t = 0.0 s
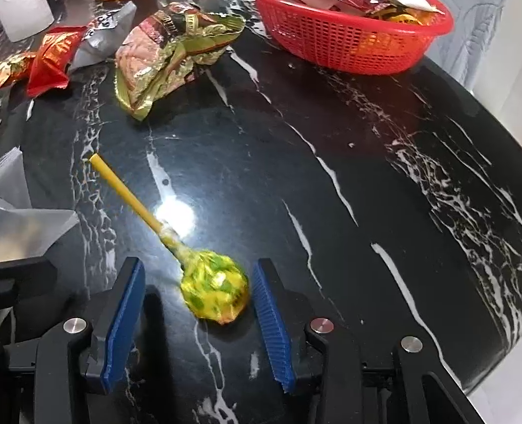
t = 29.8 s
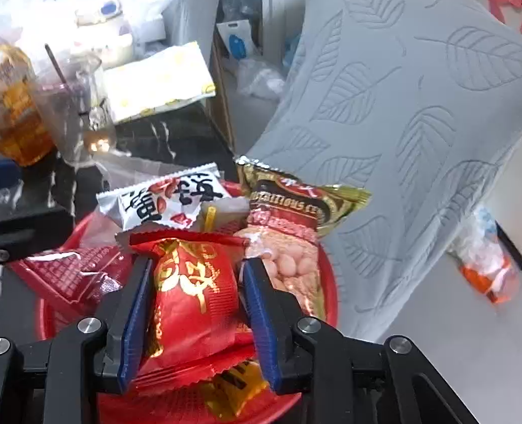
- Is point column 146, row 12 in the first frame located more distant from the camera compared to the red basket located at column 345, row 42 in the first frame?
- yep
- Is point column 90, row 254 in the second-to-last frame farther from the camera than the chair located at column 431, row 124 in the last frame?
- nope
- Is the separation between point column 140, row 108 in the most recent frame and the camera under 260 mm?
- nope
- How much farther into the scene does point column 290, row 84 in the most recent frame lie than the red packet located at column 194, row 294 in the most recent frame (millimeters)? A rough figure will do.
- roughly 436 mm
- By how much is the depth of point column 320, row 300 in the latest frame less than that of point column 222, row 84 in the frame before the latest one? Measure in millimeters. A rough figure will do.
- 48 mm
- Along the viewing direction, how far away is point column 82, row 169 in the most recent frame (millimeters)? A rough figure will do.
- roughly 306 mm
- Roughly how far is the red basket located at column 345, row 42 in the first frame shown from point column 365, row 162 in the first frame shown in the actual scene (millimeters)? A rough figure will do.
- roughly 77 mm
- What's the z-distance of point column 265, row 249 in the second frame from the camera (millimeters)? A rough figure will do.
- roughly 142 mm
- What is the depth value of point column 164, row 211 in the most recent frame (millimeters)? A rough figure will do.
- roughly 147 mm
